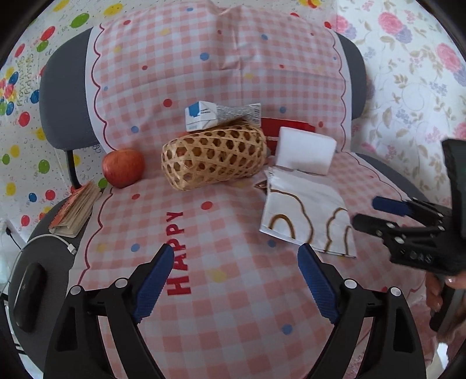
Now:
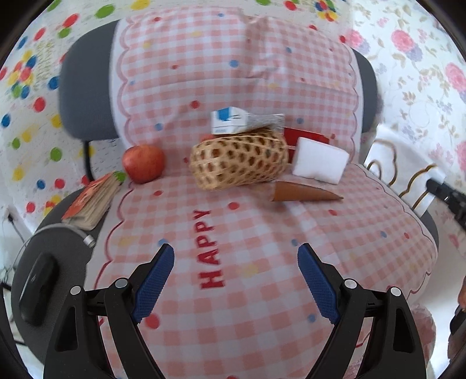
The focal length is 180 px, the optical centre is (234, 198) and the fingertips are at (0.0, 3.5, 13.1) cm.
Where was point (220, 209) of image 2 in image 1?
[193, 210]
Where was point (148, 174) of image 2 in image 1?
[126, 178]
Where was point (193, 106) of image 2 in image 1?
[166, 105]
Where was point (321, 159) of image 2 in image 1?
[305, 149]
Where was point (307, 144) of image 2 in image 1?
[289, 133]
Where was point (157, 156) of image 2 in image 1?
[135, 159]
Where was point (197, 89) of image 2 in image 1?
[168, 87]
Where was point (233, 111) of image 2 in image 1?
[201, 105]
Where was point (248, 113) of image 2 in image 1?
[218, 106]
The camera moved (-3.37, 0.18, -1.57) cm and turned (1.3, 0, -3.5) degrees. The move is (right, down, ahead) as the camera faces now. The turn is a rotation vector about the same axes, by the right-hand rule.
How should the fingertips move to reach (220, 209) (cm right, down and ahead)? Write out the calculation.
In image 1: (193, 210)
Lens distortion: small
Without the rotation = (193, 210) rotated by (-1.3, 0, 3.5) degrees = (192, 212)
Parallax in x = 192 - 220 = -28 px
Pixels from centre = 192 - 234 = -42 px
Depth = (focal length · move right - pixels from centre · move ahead) / parallax = (180 · (-3.37) - (-42) · (-1.57)) / (-28) = (-606.6 - 65.94) / (-28) = -672.54 / (-28) = 24.0 cm
Right of the camera = (x - centre x) · depth / focal length = (220 - 234) · 24.0 / 180 = -1.9 cm
Down from the camera = (y - centre y) · depth / focal length = (209 - 198) · 24.0 / 180 = 1.5 cm
Offset = (right, down, depth) - fingertips = (-1.9, 1.5, 24.0) - (0.0, 3.5, 13.1) = (-1.9, -2.0, 10.9) cm
Would the fingertips close on that exact spot? no
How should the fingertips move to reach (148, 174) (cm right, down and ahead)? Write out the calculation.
In image 1: (126, 178)
Lens distortion: too large to triangulate
Depth by eye ≈ 28.3 cm
Right of the camera ≈ -14.9 cm
Down from the camera ≈ -4.2 cm
Offset = (right, down, depth) - fingertips = (-14.9, -4.2, 28.3) - (0.0, 3.5, 13.1) = (-14.9, -7.7, 15.2) cm
Would the fingertips close on that exact spot? no
